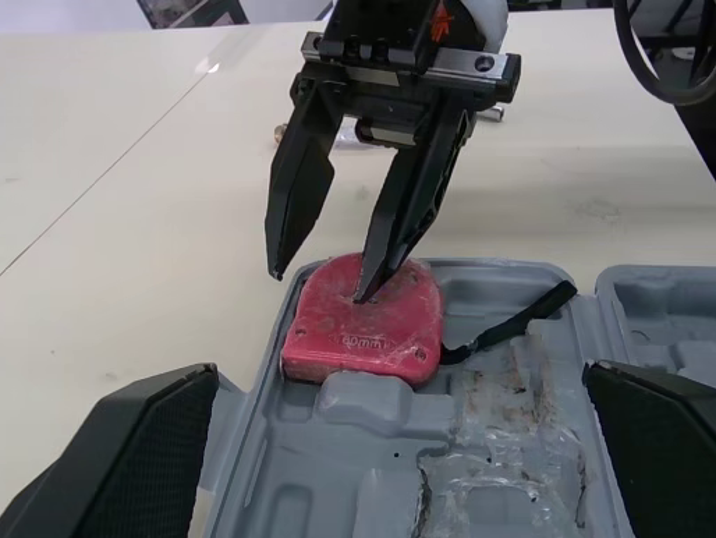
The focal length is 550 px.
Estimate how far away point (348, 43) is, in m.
0.19
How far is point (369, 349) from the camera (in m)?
0.20
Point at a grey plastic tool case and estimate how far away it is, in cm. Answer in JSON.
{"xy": [502, 462], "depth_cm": 18.3}
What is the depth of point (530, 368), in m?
0.21
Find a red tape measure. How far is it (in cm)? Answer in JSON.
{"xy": [362, 328], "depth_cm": 21.1}
